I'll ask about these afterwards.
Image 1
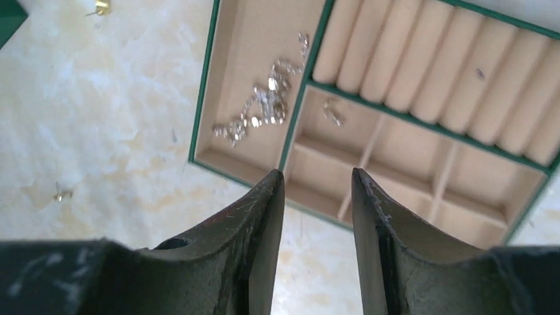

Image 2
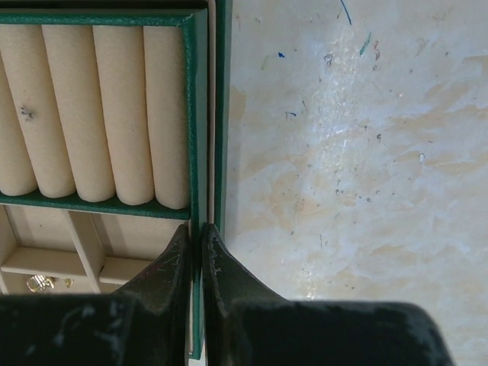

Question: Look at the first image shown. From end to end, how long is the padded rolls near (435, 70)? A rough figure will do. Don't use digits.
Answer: six centimetres

